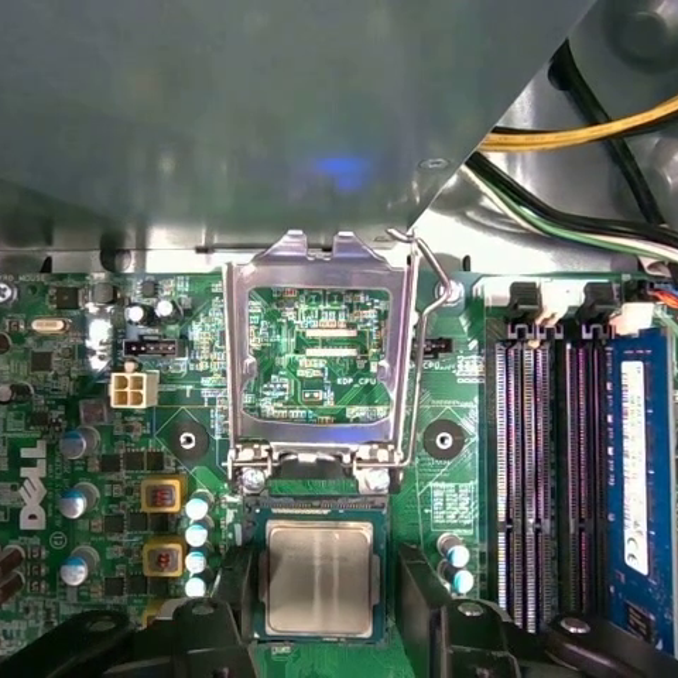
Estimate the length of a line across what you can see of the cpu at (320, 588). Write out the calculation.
True size ~ 3.4 cm
Opposite edges: (320, 520), (320, 637)
Size in the image = 637 - 520 = 117 px
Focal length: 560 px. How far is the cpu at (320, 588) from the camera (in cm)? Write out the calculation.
Distance from the camera = focal length * true size / size in the image = 560 * 3.4 / 117 = 16.3 cm
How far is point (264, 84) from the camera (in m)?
0.072
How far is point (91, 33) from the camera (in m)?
0.060
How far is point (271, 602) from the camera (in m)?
0.158
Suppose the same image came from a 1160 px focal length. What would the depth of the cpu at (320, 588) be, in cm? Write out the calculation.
Distance from the camera = focal length * true size / size in the image = 1160 * 3.4 / 117 = 33.7 cm
